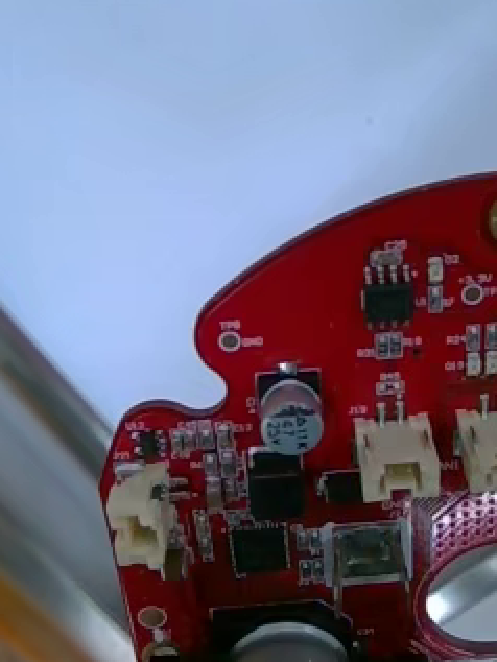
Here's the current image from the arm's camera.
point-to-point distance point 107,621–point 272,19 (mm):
145
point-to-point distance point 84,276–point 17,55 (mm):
46
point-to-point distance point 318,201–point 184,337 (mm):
41
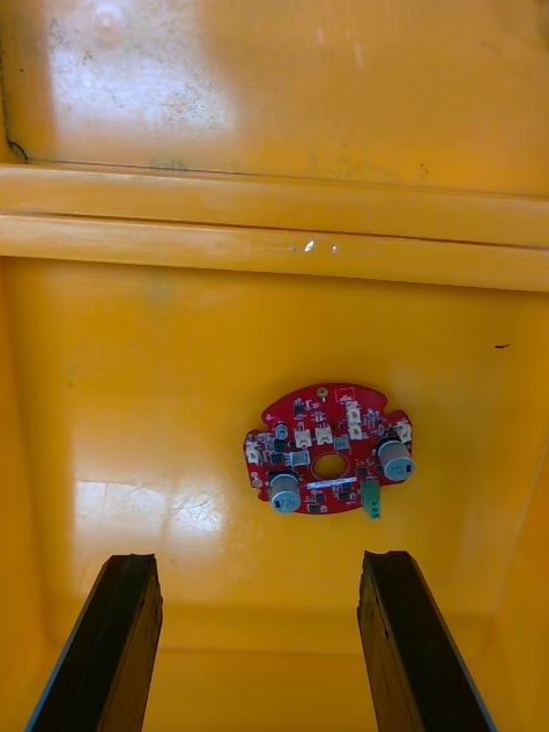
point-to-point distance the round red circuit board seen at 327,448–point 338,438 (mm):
8
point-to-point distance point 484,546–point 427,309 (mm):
163
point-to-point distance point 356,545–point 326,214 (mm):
213
